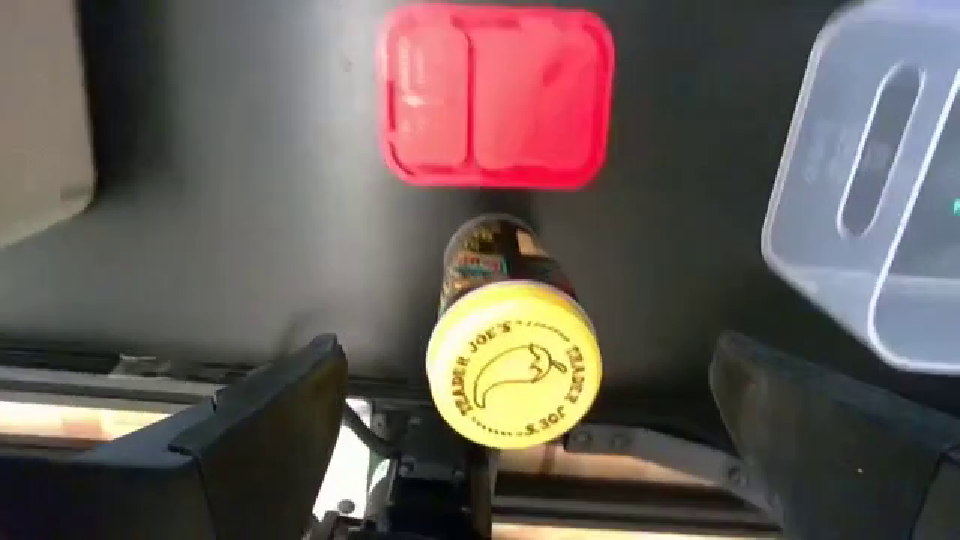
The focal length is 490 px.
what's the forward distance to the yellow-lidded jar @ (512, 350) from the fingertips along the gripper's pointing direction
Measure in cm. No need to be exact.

about 2 centimetres

